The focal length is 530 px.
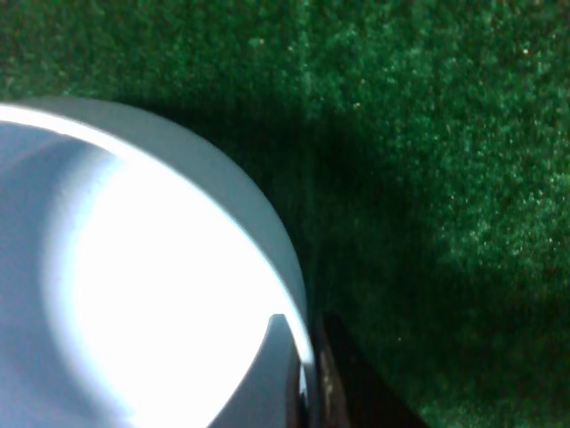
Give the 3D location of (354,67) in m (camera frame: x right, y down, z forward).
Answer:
(0.017, -0.036, 0.128)

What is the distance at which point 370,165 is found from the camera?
0.14 meters

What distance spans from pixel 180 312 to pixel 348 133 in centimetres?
6.9

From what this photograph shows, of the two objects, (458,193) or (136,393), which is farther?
(136,393)

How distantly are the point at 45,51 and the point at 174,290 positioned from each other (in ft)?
0.23

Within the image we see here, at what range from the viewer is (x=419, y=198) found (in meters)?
0.14

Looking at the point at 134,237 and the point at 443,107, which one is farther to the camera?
the point at 134,237

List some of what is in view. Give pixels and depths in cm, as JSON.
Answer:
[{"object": "bowl", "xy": [134, 268], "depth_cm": 15.1}]

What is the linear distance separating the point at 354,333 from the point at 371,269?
21mm

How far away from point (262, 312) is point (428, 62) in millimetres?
76

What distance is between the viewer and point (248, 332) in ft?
0.49

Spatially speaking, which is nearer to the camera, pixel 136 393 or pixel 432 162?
pixel 432 162

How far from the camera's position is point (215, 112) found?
0.453ft

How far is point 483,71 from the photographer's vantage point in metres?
0.12

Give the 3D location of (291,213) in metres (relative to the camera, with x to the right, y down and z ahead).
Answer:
(0.002, -0.001, 0.144)

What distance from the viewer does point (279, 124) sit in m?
0.14

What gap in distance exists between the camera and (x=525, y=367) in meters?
0.10

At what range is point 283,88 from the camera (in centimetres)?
13.3
